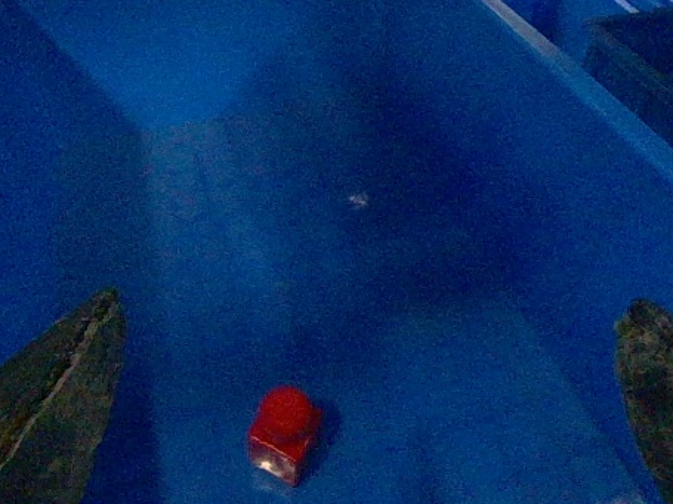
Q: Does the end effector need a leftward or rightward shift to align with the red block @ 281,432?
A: Left.
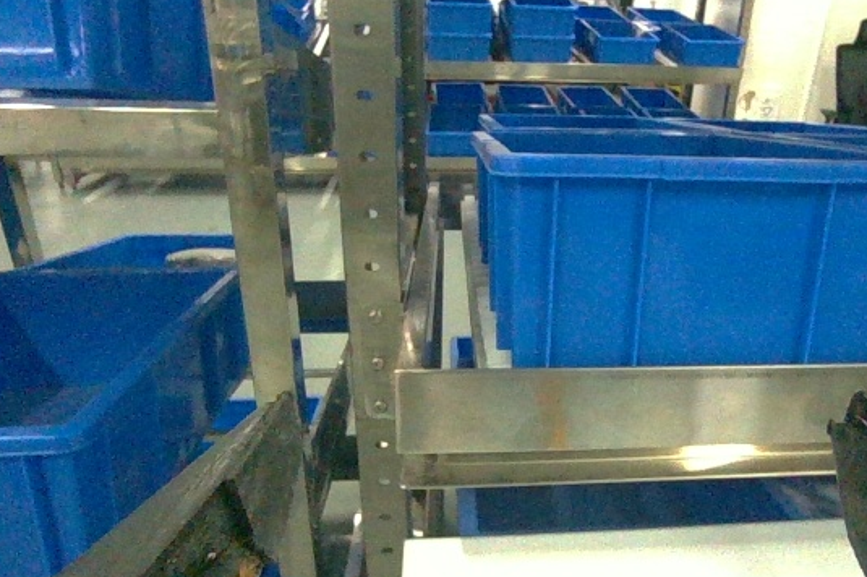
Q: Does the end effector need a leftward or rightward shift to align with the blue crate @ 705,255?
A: Right.
